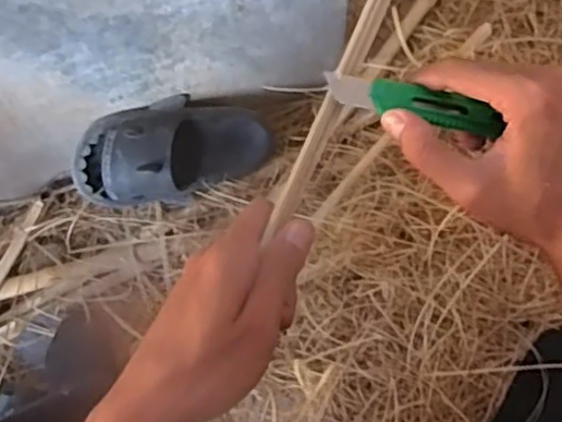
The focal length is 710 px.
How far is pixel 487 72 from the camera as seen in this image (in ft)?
1.249

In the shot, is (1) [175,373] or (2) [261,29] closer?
(1) [175,373]

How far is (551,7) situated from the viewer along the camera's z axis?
1.164 m

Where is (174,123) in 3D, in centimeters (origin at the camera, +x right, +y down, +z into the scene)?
(-14.5, -11.9, 96.1)

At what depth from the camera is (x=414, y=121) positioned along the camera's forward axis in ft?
1.281

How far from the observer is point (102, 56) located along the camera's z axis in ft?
2.781

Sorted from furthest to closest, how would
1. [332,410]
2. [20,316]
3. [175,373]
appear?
[20,316], [332,410], [175,373]

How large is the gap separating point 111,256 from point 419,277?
17.03 inches

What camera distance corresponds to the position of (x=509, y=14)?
1.143 meters

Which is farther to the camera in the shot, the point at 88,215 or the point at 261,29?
the point at 88,215

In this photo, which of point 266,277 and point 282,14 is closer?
point 266,277

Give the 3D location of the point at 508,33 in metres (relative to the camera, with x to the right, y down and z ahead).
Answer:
(0.364, -0.285, 1.146)

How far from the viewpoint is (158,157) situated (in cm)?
93.4

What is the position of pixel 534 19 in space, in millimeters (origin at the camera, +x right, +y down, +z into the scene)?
(405, -307, 1144)

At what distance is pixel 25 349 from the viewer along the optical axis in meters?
0.949

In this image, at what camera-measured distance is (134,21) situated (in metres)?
0.811

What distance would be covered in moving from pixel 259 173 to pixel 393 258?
0.240m

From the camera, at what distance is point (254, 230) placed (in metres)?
0.394

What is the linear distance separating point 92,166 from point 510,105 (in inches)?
26.68

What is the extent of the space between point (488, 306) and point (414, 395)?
15.0cm

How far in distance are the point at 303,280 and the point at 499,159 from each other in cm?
55.6

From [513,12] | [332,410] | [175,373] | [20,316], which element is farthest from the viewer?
[513,12]

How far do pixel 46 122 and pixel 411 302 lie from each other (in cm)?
53.0
